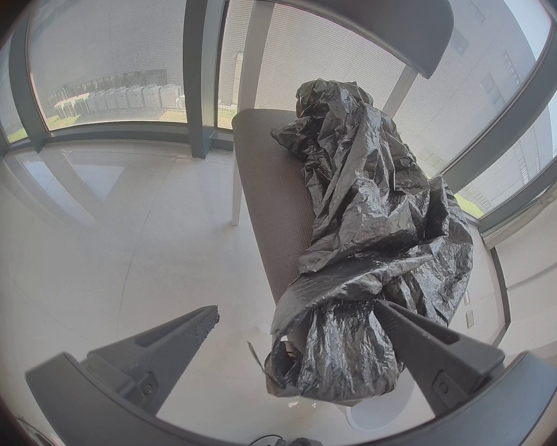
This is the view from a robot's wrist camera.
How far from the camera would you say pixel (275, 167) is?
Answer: Roughly 0.16 m
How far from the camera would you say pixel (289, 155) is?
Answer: Roughly 0.18 m
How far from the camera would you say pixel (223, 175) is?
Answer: Roughly 0.69 m
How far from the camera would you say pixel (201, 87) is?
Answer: Roughly 0.44 m
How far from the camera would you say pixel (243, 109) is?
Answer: Roughly 0.24 m
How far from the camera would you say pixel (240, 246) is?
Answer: Roughly 0.57 m
